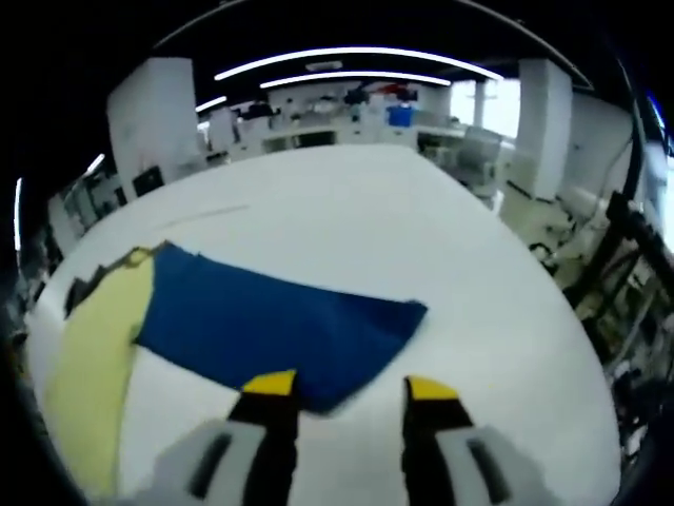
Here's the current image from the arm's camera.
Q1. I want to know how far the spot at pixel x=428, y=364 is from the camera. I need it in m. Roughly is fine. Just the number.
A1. 0.14

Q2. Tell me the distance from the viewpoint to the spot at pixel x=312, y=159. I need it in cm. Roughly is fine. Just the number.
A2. 64

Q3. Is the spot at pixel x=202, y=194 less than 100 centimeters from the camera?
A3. Yes

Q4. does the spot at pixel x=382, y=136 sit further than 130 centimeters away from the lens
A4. Yes

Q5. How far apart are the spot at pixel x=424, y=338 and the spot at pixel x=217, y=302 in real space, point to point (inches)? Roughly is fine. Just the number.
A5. 8

